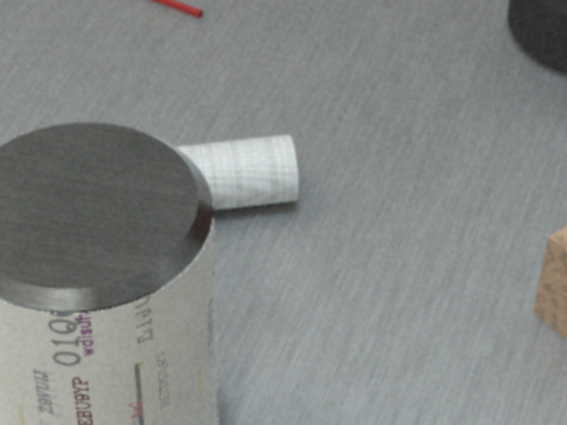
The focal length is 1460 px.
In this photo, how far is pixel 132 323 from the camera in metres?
0.381

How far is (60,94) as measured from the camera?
0.602 metres

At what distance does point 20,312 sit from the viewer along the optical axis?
37.6 centimetres

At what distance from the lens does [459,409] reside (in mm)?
487

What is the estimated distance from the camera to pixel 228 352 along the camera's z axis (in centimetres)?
50.3

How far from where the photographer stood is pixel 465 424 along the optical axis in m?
0.482

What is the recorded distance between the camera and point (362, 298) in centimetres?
52.2

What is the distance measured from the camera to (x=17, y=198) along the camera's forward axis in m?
0.397

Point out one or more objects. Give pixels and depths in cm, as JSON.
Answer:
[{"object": "can", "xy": [90, 321], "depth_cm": 37.6}]
